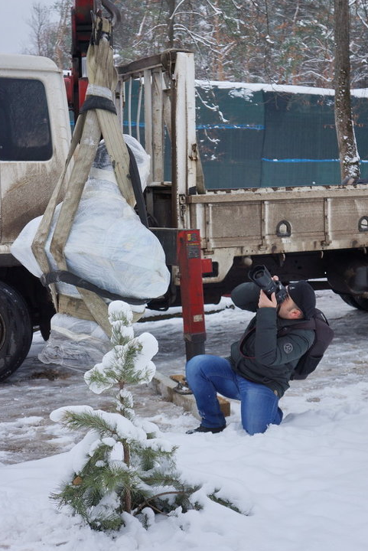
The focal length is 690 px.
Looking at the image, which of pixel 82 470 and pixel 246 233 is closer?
pixel 82 470

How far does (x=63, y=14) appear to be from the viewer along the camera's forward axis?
21.8 meters

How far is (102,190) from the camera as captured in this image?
416 centimetres

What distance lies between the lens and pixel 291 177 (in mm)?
14644

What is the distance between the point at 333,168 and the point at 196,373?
1174 centimetres

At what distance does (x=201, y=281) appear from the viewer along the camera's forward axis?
5.10m

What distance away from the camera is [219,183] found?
45.9 ft

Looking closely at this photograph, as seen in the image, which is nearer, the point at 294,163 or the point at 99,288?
the point at 99,288

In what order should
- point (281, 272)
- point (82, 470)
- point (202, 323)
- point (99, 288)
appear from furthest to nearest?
1. point (281, 272)
2. point (202, 323)
3. point (99, 288)
4. point (82, 470)

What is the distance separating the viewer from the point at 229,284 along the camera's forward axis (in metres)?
6.58

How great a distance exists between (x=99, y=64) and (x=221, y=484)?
2.42 m

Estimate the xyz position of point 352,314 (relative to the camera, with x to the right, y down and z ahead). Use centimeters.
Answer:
(213, 50, 878)

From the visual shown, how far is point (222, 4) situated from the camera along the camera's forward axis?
17263mm

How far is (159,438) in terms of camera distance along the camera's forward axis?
2.83m

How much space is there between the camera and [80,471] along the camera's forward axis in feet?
8.81

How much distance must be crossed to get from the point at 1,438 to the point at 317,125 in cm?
1212

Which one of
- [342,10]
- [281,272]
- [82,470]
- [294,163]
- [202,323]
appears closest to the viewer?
[82,470]

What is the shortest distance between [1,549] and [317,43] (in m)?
20.7

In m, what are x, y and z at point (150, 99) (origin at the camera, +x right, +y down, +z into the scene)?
(-0.31, -1.60, 6.31)

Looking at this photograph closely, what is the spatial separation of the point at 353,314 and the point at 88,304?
5.80 m

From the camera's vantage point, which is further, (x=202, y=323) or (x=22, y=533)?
(x=202, y=323)

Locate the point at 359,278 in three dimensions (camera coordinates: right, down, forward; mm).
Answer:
(1709, 33, 6748)

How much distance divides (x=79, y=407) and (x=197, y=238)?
2697 millimetres
